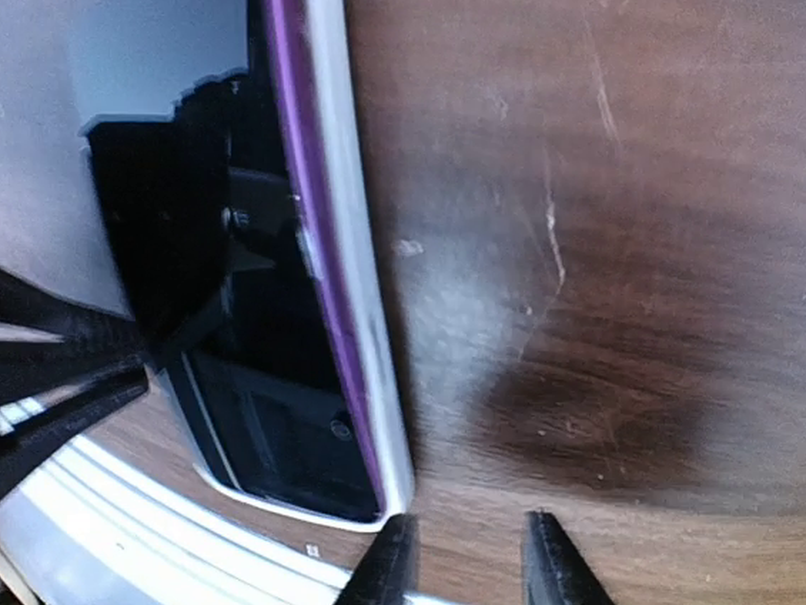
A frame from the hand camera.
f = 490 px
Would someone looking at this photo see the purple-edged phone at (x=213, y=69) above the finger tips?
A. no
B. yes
B. yes
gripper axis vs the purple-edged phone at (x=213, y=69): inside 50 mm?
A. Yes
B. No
B. No
